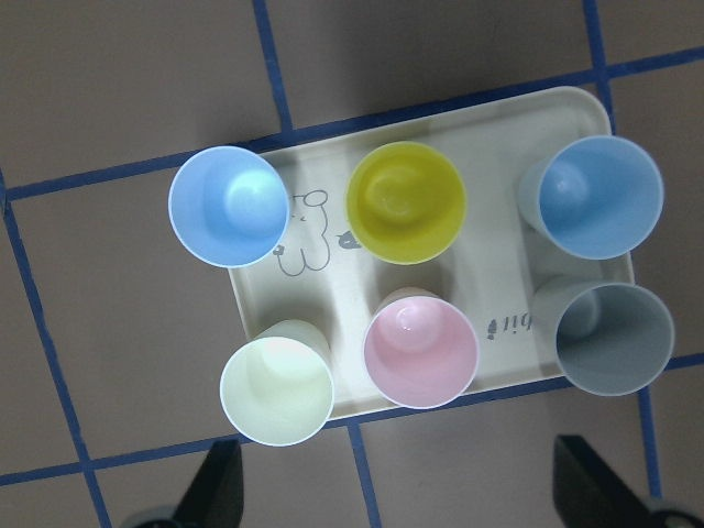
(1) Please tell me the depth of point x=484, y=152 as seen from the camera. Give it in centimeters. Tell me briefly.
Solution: From where the picture was taken, point x=484, y=152 is about 39 cm away.
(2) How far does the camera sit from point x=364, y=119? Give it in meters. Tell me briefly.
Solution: Seen from the camera, point x=364, y=119 lies at a depth of 0.39 m.
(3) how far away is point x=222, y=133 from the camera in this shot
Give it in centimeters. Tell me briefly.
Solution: The distance from the camera to point x=222, y=133 is 39 cm.
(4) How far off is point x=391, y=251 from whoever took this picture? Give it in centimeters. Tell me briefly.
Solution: Point x=391, y=251 appears at a camera distance of 33 cm.
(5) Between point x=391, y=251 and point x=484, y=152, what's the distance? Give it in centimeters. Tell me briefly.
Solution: The 3D distance between point x=391, y=251 and point x=484, y=152 comes to 12 cm.
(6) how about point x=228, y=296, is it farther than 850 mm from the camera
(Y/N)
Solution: N
